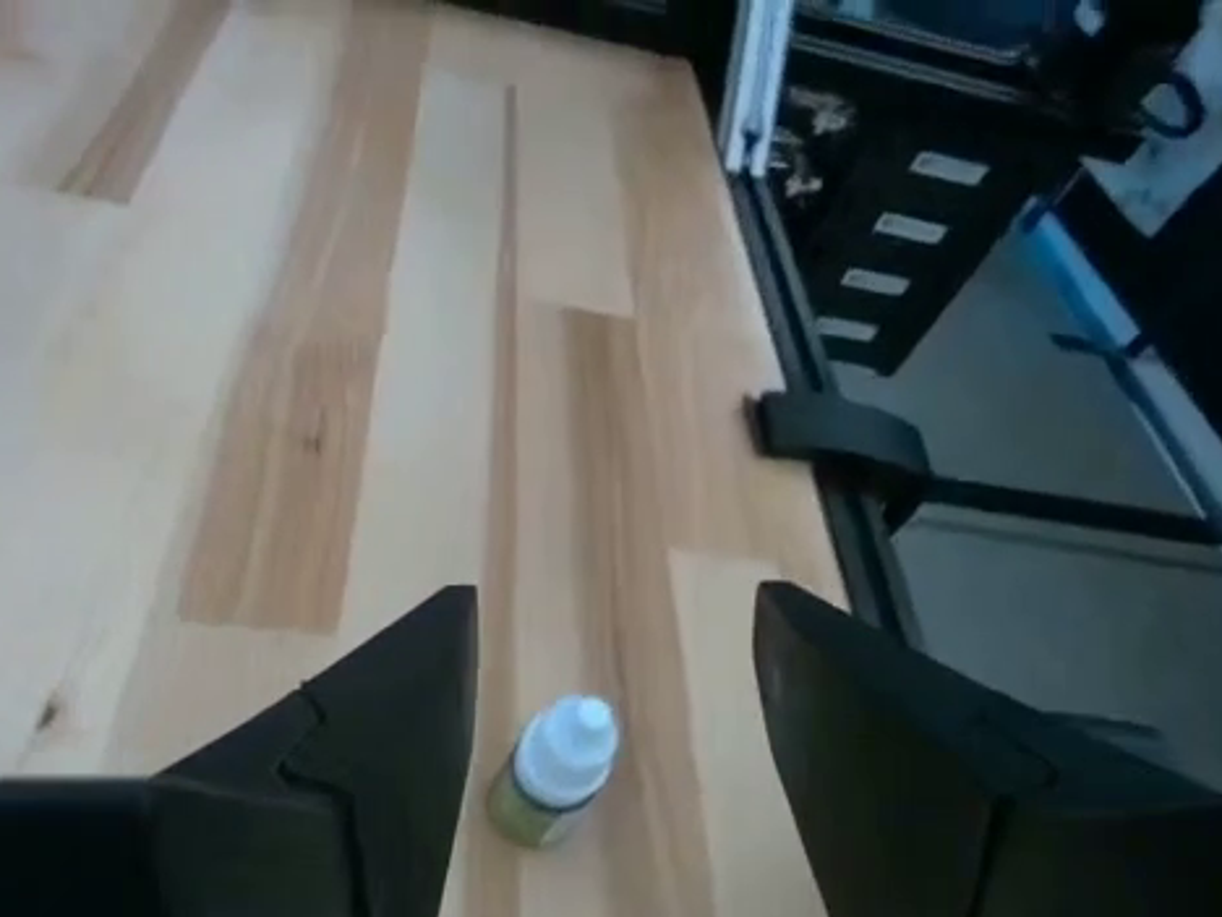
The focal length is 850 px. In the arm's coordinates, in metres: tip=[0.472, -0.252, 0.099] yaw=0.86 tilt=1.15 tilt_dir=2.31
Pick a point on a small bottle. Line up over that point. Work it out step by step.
Small bottle: pixel (554, 774)
Going straight down, the gripper lands at: (478, 883)
Error right in the picture ≈ 0.007 m
Error up in the picture ≈ 0.009 m
Picture right, in the arm's axes = (cos(yaw), sin(yaw)) = (cos(0.86), sin(0.86)) = (0.652, 0.758)
Picture up, in the arm's axes = (-sin(yaw), cos(yaw)) = (-0.758, 0.652)
Move = error right × picture right + error up × picture up = 0.007 × (0.652, 0.758) + 0.009 × (-0.758, 0.652) = (-0.002, 0.011) m
Target = tip + move = (0.472, -0.252) + (-0.002, 0.011) = (0.470, -0.241) m
Length of the move = √((-0.002)² + 0.011²) = 0.011 m
Lined up before the move (within 0.02 m)? 0.011 < 0.02, so yes
